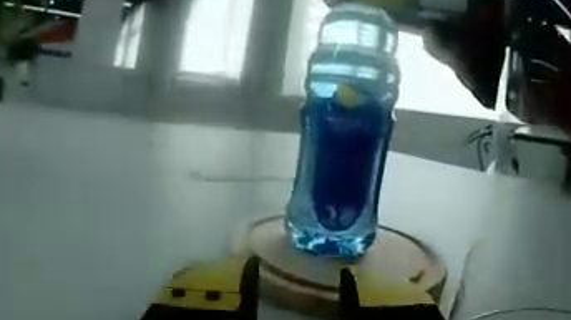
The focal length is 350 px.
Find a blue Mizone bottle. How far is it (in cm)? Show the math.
Location: (351, 78)
Edges: (327, 254), (363, 6)
Apparent size = √((363 - 327)² + (254 - 6)²) = 251 px
Real size ≈ 17.6 cm
Distance = focal length × real size / apparent size = 350 × 17.6 / 251 = 24.5 cm
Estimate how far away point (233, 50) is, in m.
3.092
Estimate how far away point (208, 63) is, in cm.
347.6
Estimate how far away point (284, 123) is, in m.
2.369
